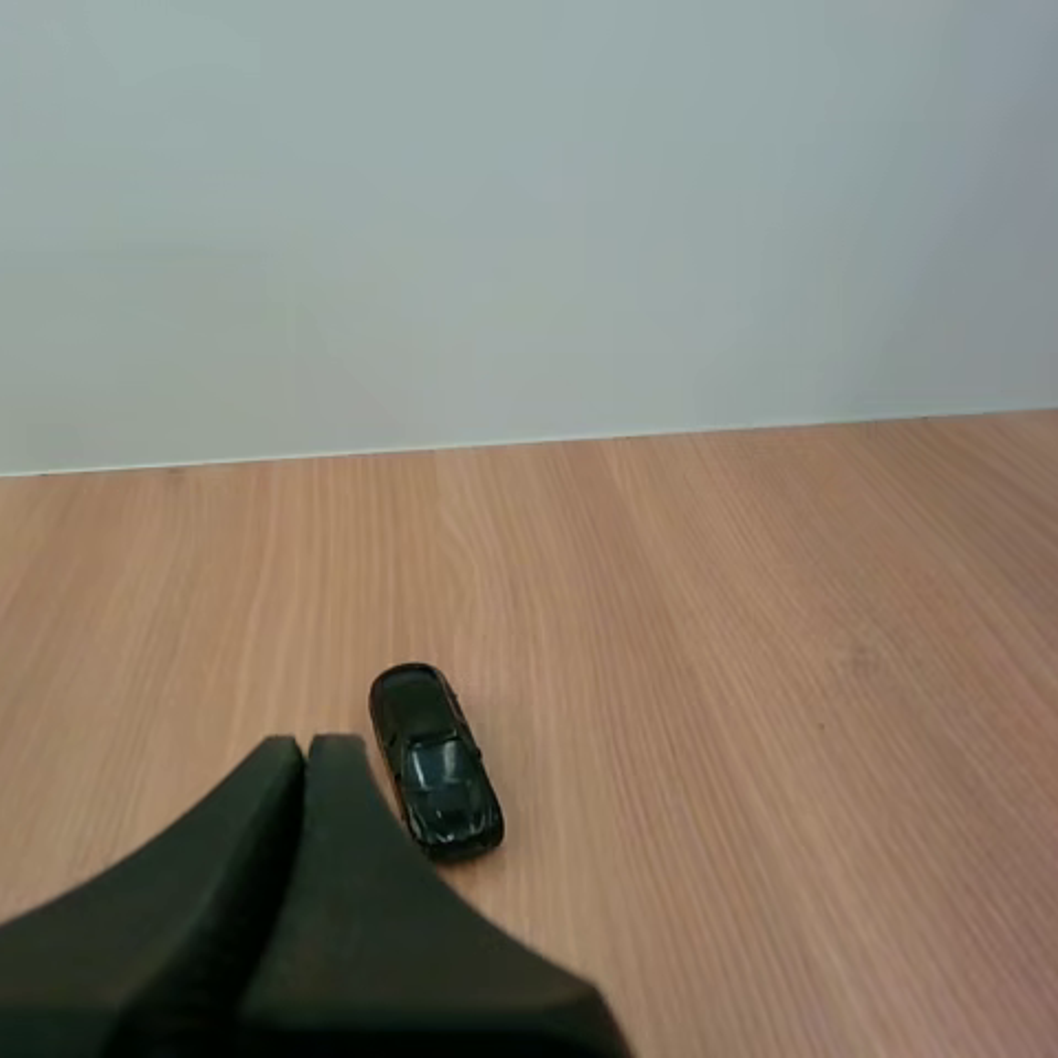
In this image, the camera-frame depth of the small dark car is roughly 244 mm.
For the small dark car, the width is 27 mm.
